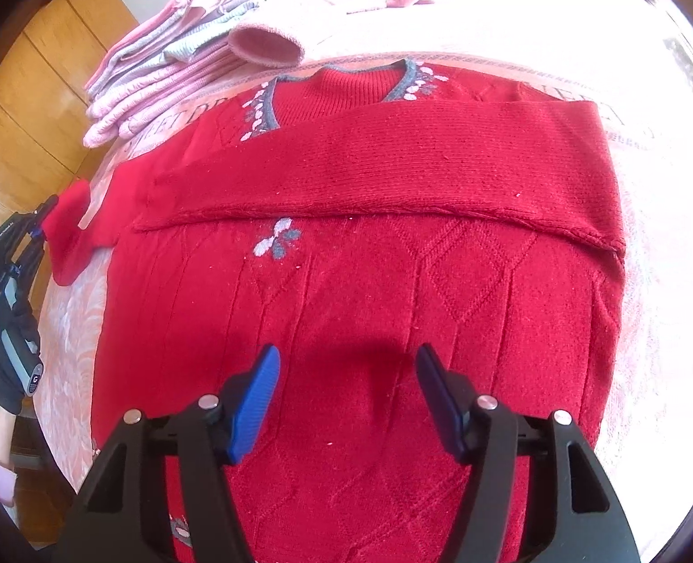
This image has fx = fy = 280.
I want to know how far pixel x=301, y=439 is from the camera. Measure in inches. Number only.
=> 5.0
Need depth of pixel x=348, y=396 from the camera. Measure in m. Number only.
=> 0.129
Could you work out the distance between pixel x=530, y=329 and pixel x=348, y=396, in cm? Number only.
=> 10.0
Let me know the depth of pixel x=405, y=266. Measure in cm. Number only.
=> 14.3
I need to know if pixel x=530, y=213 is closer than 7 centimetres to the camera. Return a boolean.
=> False
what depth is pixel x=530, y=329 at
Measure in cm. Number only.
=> 11.7
